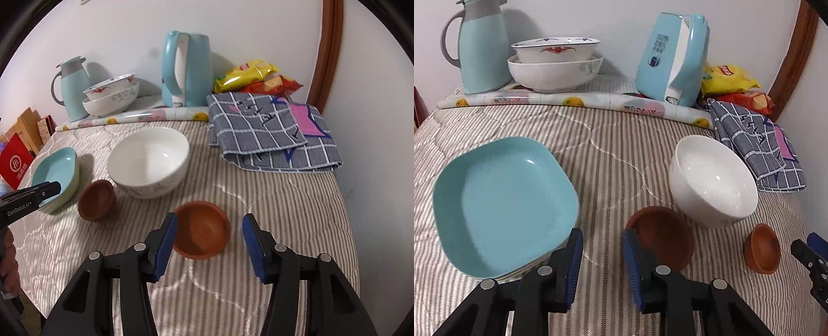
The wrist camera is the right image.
Let me know the depth of the thermos jug at [482, 47].
1) 2 in
2) 10 in
3) 6 in
4) 4 in
=> 2
I need the depth offset of the blue kettle at [672, 60] relative to point [759, 214], please.
1) 2 in
2) 3 in
3) 5 in
4) 7 in
=> 1
Straight-line distance, the thermos jug at [482, 47] to the blue kettle at [672, 60]?
1) 15 in
2) 11 in
=> 1
In three-dimensional space, how far apart are point [706, 188] and point [511, 299]?
1) 5 in
2) 10 in
3) 1 in
4) 2 in
=> 2
